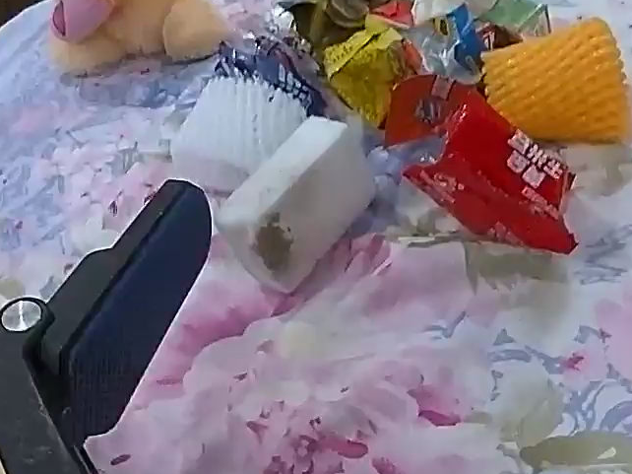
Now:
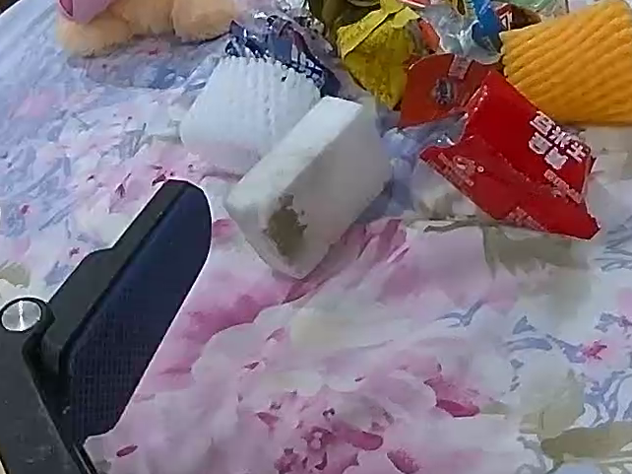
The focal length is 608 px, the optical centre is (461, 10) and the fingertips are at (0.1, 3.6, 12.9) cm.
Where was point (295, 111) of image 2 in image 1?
[282, 131]
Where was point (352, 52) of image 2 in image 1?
[339, 72]
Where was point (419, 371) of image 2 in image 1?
[403, 381]
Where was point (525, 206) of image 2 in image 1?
[505, 222]
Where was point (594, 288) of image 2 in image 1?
[573, 301]
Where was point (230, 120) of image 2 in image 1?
[220, 139]
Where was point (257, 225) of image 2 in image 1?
[245, 240]
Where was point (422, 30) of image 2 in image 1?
[406, 50]
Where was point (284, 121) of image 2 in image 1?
[271, 140]
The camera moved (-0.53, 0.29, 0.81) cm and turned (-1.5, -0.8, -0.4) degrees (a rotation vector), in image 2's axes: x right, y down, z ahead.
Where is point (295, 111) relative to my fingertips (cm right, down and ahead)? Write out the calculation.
Same point in image 1: (282, 131)
Lens distortion: small
With the camera's turn undone = (282, 131) rotated by (1.5, 0.8, 0.4) degrees = (291, 113)
Shift in x = 291 - 295 = -4 px, too small to triangulate
Depth by eye ≈ 31.1 cm
Right of the camera ≈ -8.8 cm
Down from the camera ≈ 5.3 cm
From the fingertips = (right, down, depth) - fingertips = (-8.8, 5.3, 31.1) - (0.1, 3.6, 12.9) = (-8.9, 1.7, 18.2) cm
Between the fingers? no
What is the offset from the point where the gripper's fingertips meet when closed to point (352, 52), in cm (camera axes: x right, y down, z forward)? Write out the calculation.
Same point in image 1: (339, 72)
Lens distortion: small
With the camera's turn undone = (339, 72) rotated by (1.5, 0.8, 0.4) degrees = (348, 55)
Shift in x = 348 - 352 = -4 px, too small to triangulate
Depth by eye ≈ 35.7 cm
Right of the camera = (x - centre x) × depth / focal length = (352 - 461) × 35.7 / 608 = -6.4 cm
Down from the camera = (y - centre y) × depth / focal length = (52 - 10) × 35.7 / 608 = 2.5 cm
From the fingertips = (right, down, depth) - fingertips = (-6.4, 2.5, 35.7) - (0.1, 3.6, 12.9) = (-6.5, -1.1, 22.8) cm
Between the fingers? no
